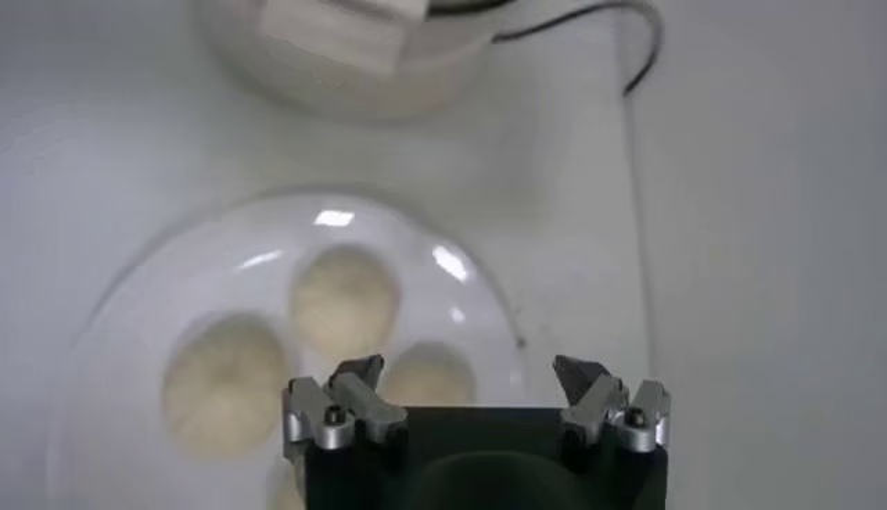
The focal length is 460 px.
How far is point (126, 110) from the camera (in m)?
0.329
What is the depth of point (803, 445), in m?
0.429
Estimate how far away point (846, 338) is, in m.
0.464
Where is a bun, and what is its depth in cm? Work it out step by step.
Pixel: (341, 301)
Edges: (310, 343), (383, 265)
Apparent span = √((383 - 310)² + (343 - 265)²) = 107 px
Actual span ≈ 7.9 cm
Depth = focal length · actual span / apparent span = 460 · 7.9 / 107 = 34.0 cm
